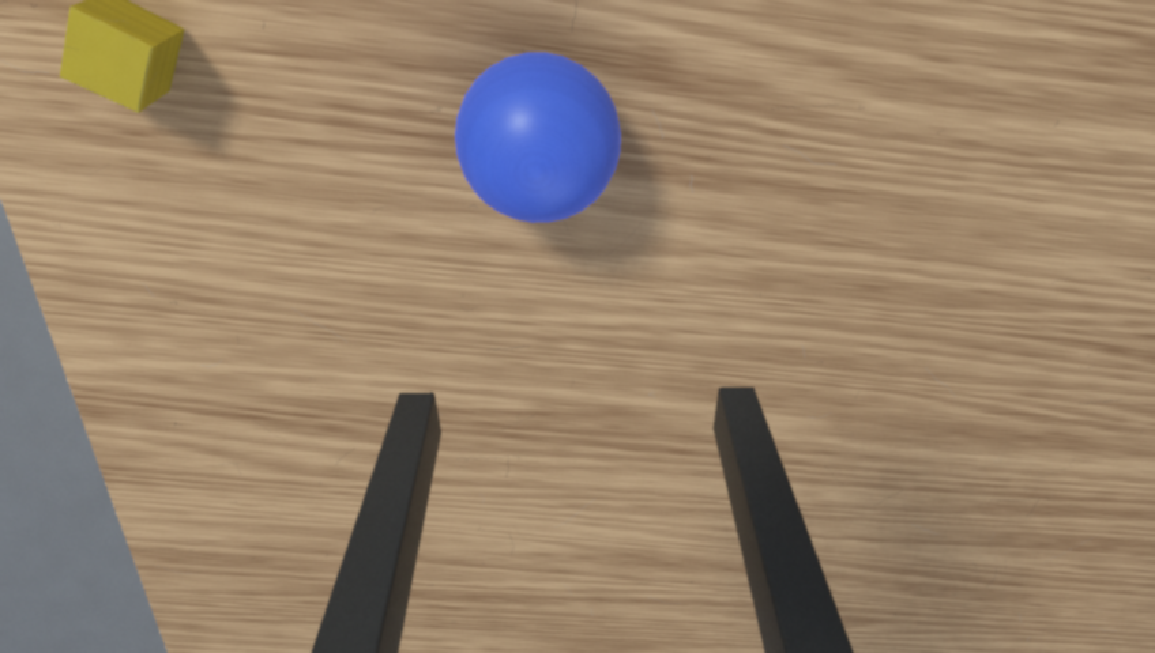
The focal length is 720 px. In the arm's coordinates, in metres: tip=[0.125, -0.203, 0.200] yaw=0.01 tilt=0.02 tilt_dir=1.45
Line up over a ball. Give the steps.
Ball: at (537, 138)
Going straight down, the gripper lands at: (571, 135)
Gap right in the image ≈ -0.010 m
Gap up in the image ≈ 0.000 m
Image right, in the arm's axes = (cos(yaw), sin(yaw)) = (cos(0.01), sin(0.01)) = (1.000, 0.010)
Image up, in the arm's axes = (-sin(yaw), cos(yaw)) = (-0.010, 1.000)
Move = gap right × image right + gap up × image up = -0.010 × (1.000, 0.010) + 0.000 × (-0.010, 1.000) = (-0.010, 0.000) m
New position = tip + move = (0.125, -0.203) + (-0.010, 0.000) = (0.115, -0.203) m
Length of the move = √((-0.010)² + 0.000²) = 0.010 m
Already lined up (within 0.02 m)? 0.010 < 0.02, so yes
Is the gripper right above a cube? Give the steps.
Cube: at (120, 52)
Going straight down, the gripper lands at: (571, 135)
Gap right in the image ≈ -0.145 m
Gap up in the image ≈ 0.020 m
Image right, in the arm's axes = (cos(yaw), sin(yaw)) = (cos(0.01), sin(0.01)) = (1.000, 0.010)
Image up, in the arm's axes = (-sin(yaw), cos(yaw)) = (-0.010, 1.000)
Move = gap right × image right + gap up × image up = -0.145 × (1.000, 0.010) + 0.020 × (-0.010, 1.000) = (-0.145, 0.019) m
New position = tip + move = (0.125, -0.203) + (-0.145, 0.019) = (-0.020, -0.184) m
Length of the move = √((-0.145)² + 0.019²) = 0.146 m
Lined up (within 0.02 m)? 0.146 ≥ 0.02, so no
